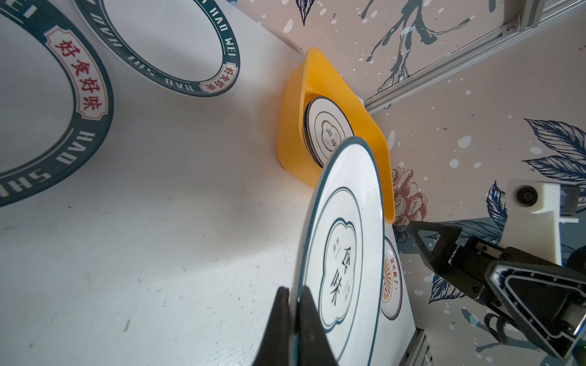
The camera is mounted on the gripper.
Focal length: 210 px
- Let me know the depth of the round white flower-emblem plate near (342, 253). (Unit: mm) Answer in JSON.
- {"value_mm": 162}
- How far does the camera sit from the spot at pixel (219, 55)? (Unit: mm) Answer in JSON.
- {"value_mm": 300}
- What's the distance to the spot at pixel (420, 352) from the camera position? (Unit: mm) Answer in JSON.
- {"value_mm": 588}
